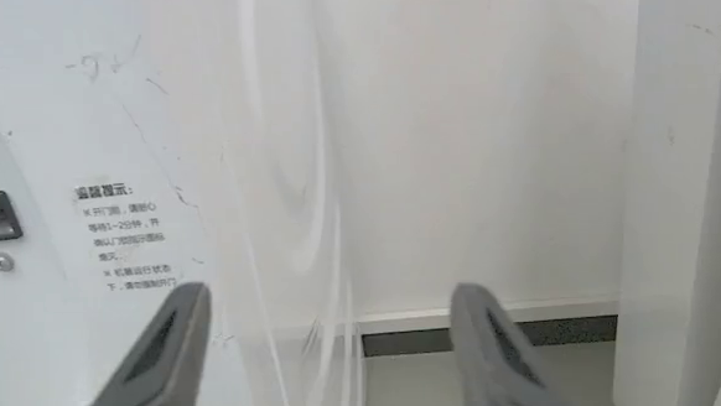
Input: depth from camera for the washer @ x=87, y=74
Output: approximately 20.7 cm
Input: Which is the more distant of the point at x=487, y=360 and the point at x=677, y=229?
Output: the point at x=677, y=229
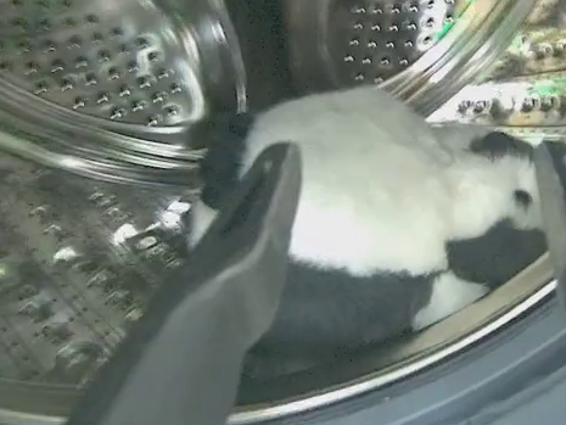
Input: depth from camera for the point at x=472, y=407
Output: approximately 23.8 cm
